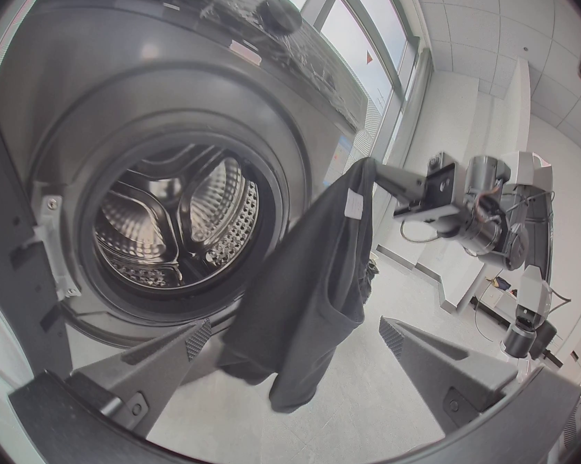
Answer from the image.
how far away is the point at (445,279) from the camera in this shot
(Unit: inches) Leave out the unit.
68.5
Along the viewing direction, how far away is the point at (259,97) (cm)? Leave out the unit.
19.2
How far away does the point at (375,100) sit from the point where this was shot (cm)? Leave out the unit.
145.3
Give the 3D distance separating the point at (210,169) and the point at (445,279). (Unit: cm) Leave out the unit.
259.6
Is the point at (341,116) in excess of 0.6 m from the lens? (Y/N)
N.
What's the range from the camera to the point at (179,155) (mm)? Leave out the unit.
387
